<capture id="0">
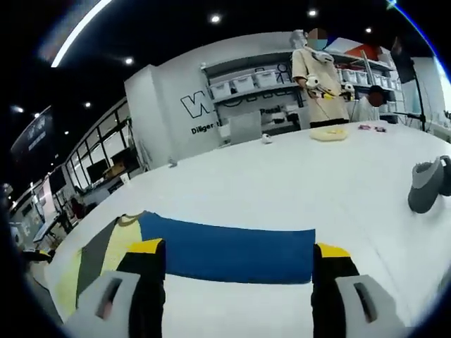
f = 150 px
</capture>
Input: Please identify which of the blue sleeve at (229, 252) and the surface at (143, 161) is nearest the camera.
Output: Going with the blue sleeve at (229, 252).
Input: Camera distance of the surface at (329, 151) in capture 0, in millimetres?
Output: It's 462 mm away.
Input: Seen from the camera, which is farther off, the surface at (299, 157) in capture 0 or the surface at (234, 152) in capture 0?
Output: The surface at (234, 152) in capture 0, I'd say.
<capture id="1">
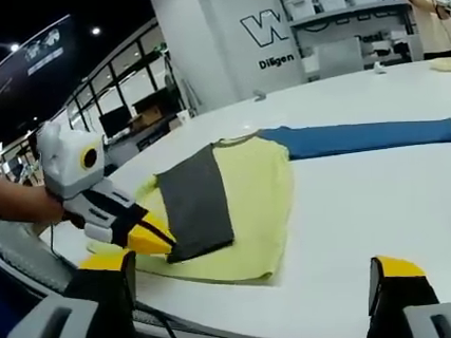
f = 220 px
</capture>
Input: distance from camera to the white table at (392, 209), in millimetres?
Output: 180 mm or so.
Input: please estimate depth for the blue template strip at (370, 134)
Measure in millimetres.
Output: Approximately 328 mm.
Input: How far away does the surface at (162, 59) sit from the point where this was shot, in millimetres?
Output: I'd say 3610 mm.
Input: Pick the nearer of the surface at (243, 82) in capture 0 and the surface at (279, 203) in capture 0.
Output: the surface at (279, 203) in capture 0
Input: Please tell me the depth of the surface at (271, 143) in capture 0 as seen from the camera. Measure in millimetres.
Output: 798 mm or so.
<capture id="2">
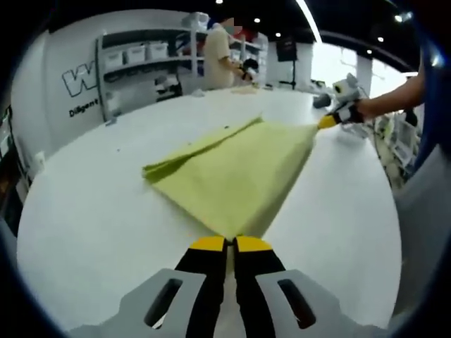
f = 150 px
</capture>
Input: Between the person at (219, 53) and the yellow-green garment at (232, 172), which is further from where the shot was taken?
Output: Probably the person.
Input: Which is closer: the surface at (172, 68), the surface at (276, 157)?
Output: Closer: the surface at (276, 157)
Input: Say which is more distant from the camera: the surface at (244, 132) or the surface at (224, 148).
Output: The surface at (244, 132).
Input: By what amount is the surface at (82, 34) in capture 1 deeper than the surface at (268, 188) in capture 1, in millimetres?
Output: Roughly 2591 mm.
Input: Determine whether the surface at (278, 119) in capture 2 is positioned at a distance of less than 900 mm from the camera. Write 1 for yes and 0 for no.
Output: 1
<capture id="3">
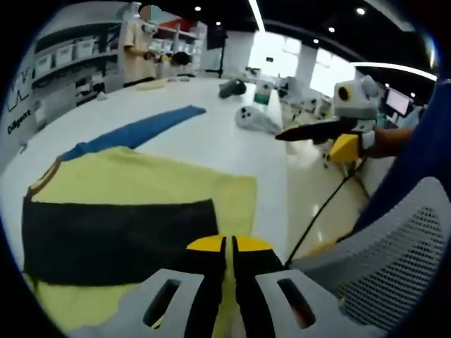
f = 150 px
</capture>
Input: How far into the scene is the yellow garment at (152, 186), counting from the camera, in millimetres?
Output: 185 mm from the camera.
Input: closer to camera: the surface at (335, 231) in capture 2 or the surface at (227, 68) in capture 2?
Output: The surface at (335, 231) in capture 2 sits closer.
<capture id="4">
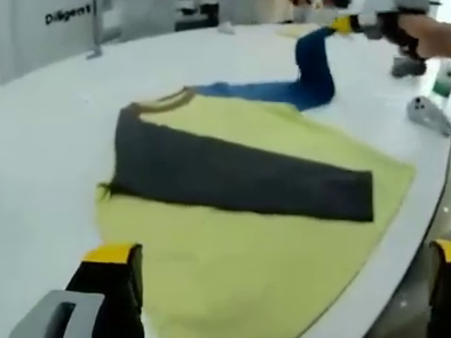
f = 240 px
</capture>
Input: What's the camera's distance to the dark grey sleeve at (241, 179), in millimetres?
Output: It's about 292 mm away.
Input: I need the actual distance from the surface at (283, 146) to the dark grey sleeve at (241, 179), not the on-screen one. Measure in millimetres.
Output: Around 95 mm, point to point.
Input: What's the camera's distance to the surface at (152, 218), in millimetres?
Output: About 252 mm from the camera.
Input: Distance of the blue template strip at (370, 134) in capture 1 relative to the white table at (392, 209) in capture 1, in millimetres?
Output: Around 198 mm, point to point.
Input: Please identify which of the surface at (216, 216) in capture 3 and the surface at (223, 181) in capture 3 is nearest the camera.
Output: Looks like the surface at (216, 216) in capture 3.
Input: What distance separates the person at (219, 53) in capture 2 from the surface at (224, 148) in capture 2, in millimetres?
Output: It comes to 1381 mm.
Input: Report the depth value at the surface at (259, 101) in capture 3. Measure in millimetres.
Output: Maybe 501 mm.
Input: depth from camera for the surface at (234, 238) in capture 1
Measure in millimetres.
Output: It's 249 mm away.
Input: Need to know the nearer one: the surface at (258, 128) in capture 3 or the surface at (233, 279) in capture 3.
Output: Closer: the surface at (233, 279) in capture 3
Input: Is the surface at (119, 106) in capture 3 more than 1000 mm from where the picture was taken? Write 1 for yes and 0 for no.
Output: 0
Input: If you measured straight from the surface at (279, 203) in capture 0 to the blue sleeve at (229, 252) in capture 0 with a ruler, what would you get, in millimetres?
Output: Roughly 146 mm.
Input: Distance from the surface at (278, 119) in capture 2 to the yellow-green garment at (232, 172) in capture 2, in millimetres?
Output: They're about 353 mm apart.
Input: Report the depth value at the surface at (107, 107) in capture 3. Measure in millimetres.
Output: 466 mm, roughly.
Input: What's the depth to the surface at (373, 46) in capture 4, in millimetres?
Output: Roughly 1051 mm.
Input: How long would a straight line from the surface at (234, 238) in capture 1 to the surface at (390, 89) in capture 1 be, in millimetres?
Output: Roughly 634 mm.
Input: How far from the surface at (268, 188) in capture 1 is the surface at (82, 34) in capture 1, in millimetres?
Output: I get 4483 mm.
